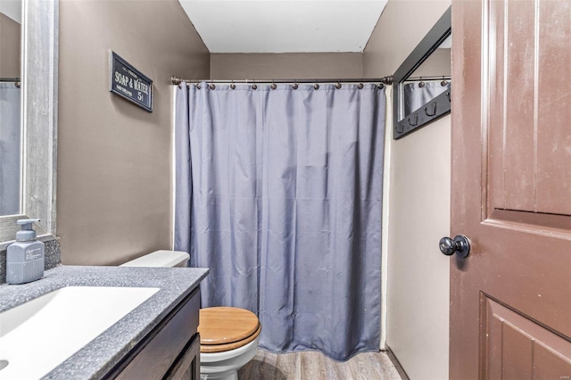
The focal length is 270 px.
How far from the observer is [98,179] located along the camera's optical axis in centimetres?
113

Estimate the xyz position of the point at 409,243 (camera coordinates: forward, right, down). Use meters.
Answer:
(1.46, 0.67, 0.29)

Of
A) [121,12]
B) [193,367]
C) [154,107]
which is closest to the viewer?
[193,367]

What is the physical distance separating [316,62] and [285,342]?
235 centimetres

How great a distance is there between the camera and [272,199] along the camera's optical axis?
1771 mm

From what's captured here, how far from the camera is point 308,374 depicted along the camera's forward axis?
1593mm

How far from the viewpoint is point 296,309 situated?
1803mm

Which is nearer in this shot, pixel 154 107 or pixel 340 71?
pixel 154 107

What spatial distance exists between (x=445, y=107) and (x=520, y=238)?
0.69 metres

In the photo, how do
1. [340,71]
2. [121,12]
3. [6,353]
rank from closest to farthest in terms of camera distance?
[6,353] < [121,12] < [340,71]

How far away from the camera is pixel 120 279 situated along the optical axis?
81 cm

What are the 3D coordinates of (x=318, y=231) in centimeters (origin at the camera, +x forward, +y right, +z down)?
(177, 22, 27)

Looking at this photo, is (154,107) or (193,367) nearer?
(193,367)

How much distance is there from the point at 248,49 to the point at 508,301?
259 cm

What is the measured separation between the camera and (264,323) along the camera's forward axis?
1801 mm

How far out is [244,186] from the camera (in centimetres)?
179

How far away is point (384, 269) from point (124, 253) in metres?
1.54

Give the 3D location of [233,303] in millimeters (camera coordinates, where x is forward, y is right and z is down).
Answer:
(1808, -350, 762)

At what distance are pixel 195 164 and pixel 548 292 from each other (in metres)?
1.71

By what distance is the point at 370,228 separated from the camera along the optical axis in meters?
1.77

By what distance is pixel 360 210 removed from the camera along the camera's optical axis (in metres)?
1.77

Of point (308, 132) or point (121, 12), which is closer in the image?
point (121, 12)

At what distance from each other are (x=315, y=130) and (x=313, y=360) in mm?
1472
